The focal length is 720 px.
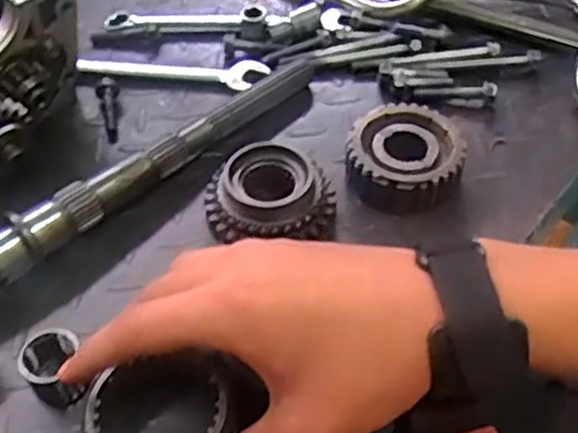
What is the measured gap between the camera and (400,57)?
19.94 inches

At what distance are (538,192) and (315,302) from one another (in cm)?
21.6

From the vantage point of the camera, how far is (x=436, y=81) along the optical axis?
0.50m

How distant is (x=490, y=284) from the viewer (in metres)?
0.28

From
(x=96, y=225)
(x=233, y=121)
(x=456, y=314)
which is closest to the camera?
(x=456, y=314)

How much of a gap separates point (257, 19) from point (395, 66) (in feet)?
0.34

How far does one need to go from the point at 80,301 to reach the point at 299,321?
166 mm

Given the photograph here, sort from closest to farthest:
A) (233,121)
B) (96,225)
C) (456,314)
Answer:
(456,314) < (96,225) < (233,121)

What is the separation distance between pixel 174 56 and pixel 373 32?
14.8 cm

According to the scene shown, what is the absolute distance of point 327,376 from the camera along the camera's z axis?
281mm

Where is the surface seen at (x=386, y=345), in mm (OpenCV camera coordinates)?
(37, 49, 278)

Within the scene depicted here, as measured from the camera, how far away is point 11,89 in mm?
426

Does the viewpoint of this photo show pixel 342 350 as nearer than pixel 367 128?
Yes

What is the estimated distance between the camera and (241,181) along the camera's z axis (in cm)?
41.5

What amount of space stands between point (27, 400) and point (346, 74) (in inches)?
11.81

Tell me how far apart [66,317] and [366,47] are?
27.7 centimetres

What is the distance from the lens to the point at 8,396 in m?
0.36

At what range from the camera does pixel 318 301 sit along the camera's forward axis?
0.28 m

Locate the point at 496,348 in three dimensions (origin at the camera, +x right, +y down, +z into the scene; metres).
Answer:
(0.076, 0.048, 0.269)

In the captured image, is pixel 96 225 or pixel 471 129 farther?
pixel 471 129

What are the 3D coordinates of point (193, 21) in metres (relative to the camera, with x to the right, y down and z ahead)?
(-0.072, -0.147, 0.541)

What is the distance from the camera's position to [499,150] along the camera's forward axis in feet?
1.52

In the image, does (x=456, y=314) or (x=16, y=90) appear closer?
(x=456, y=314)
